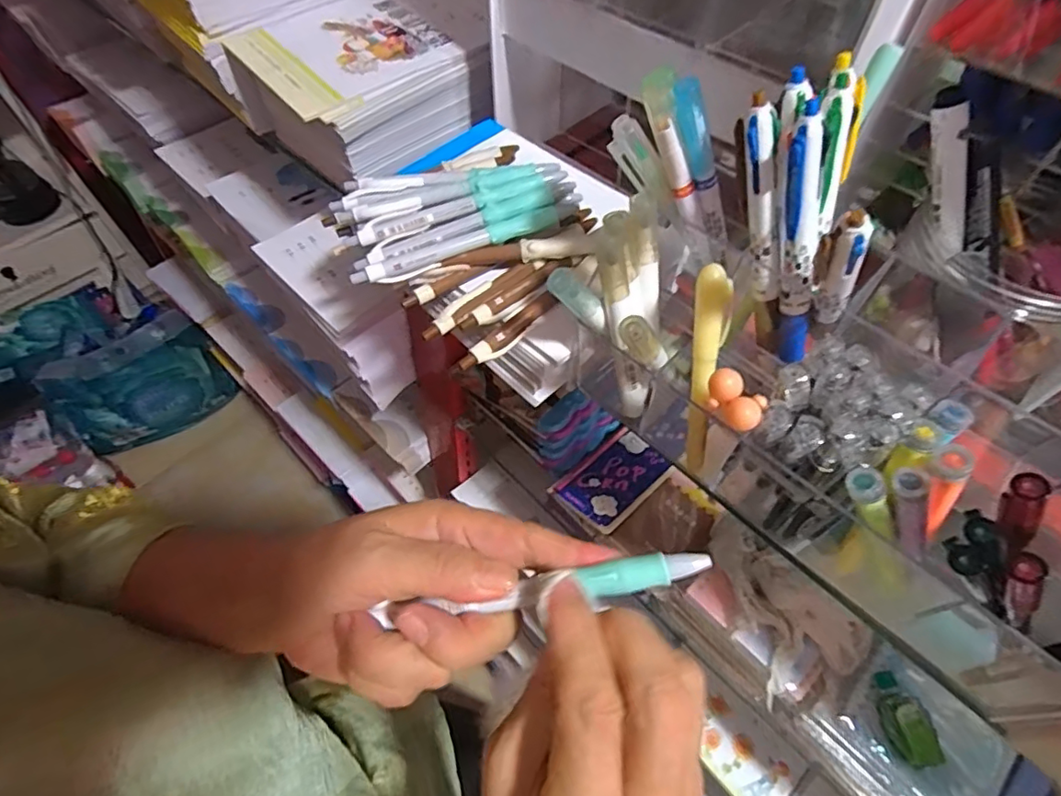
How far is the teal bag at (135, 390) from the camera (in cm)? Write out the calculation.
Opposite edges: (47, 408), (205, 337)
True size across the view ≈ 45.2 cm
Apparent size = sqrt((205 - 47)^2 + (408 - 337)^2) = 173 px
Focal length ≈ 550 px
Distance from the camera = focal length * true size / apparent size = 550 * 45.2 / 173 = 143.7 cm
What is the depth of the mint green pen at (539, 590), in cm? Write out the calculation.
Opposite edges: (383, 626), (712, 566)
True size across the view ≈ 12.9 cm
Apparent size = sqrt((712 - 383)^2 + (626 - 566)^2) = 334 px
Distance from the camera = focal length * true size / apparent size = 550 * 12.9 / 334 = 21.2 cm
